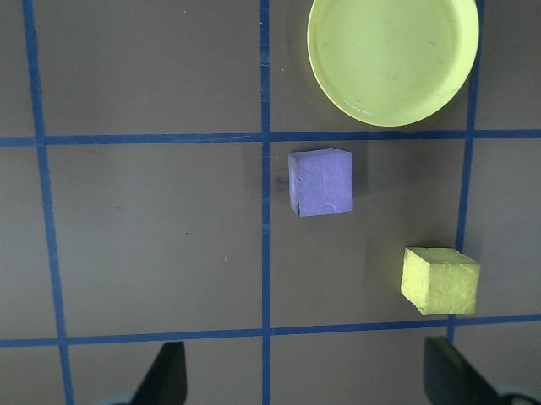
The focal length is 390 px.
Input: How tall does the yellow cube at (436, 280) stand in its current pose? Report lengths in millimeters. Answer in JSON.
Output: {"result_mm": 64}
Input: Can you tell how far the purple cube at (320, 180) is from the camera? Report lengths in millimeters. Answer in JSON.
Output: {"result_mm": 394}
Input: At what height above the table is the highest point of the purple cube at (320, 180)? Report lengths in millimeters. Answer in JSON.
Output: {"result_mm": 62}
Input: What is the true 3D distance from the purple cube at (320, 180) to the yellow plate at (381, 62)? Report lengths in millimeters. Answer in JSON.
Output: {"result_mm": 156}
